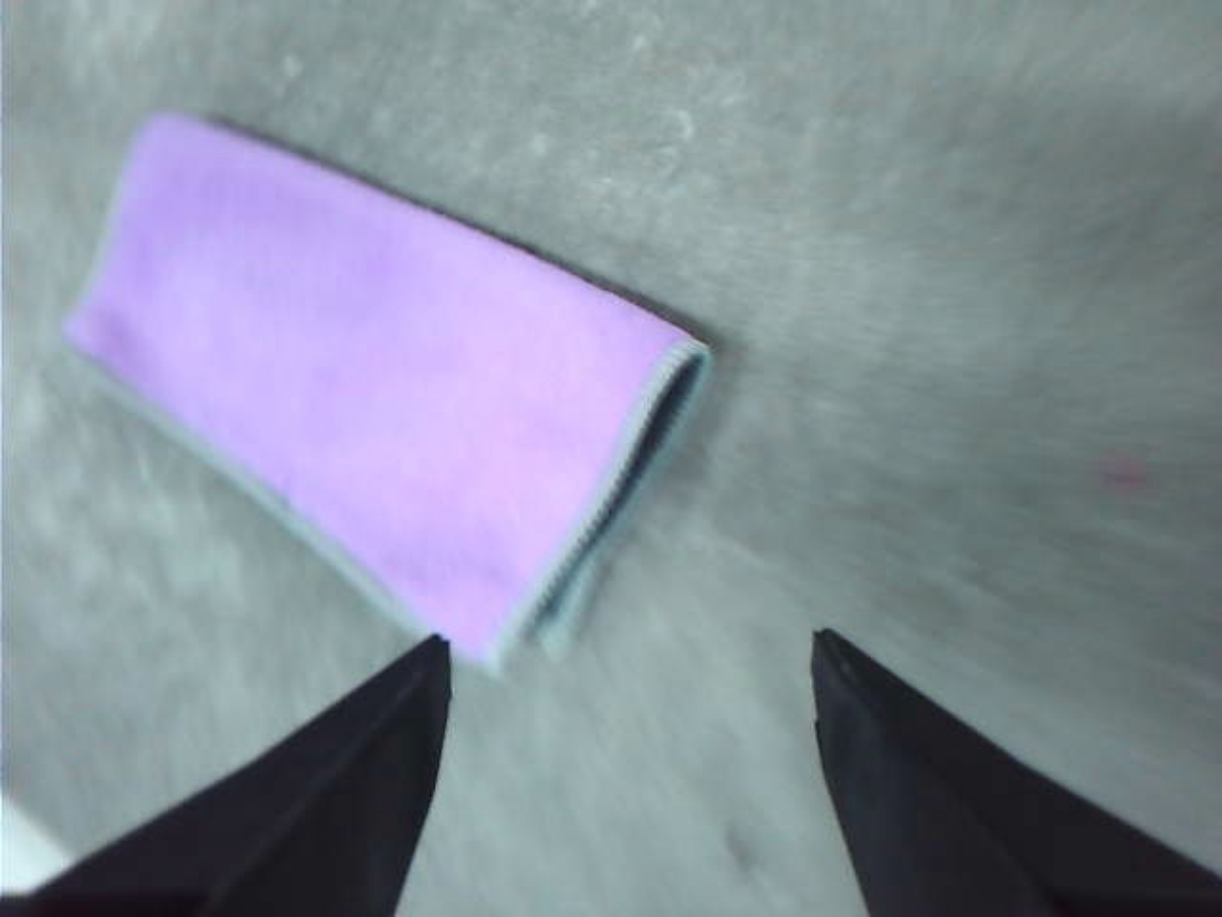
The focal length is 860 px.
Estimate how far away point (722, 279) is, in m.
0.257
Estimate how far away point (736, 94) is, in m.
0.266
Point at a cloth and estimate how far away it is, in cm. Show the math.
Pixel: (447, 409)
Opposite edges: (283, 513), (441, 217)
Apparent size = √((441 − 283)² + (513 − 217)²) = 336 px
Actual size ≈ 11.4 cm
Distance = focal length × actual size ÷ apparent size = 860 × 11.4 ÷ 336 = 29.2 cm
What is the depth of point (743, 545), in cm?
23.9
